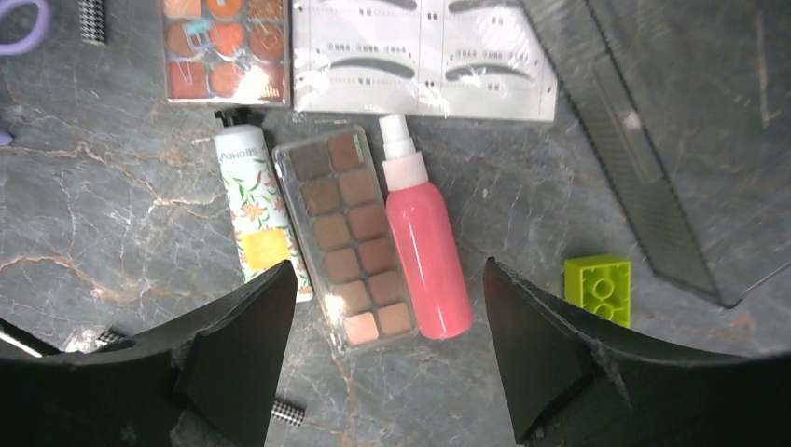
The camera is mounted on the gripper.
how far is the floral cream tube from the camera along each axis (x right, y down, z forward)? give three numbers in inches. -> (-2.9, -0.1, 8.6)
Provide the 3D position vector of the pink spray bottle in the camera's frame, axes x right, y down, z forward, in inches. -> (0.7, 0.6, 8.6)
